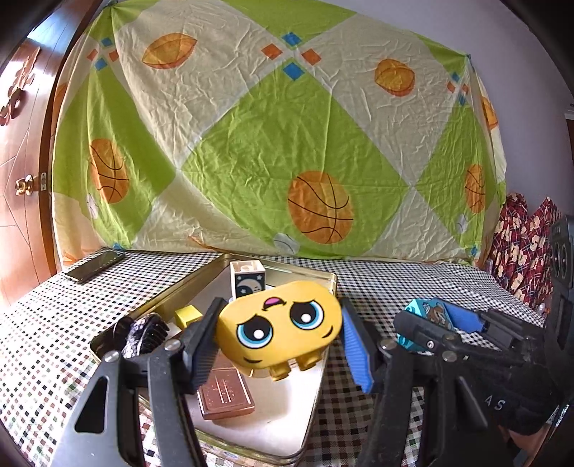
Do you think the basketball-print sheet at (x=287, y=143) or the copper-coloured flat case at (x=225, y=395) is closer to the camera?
copper-coloured flat case
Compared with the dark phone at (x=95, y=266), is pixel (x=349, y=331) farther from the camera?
Nope.
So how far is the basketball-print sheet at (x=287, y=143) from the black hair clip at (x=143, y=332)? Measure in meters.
0.404
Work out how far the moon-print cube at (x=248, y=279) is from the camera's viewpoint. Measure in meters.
0.203
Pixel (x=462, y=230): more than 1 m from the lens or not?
Nope.
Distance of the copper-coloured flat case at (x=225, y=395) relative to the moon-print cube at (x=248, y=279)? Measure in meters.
0.107
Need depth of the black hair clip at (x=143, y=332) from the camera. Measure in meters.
0.159
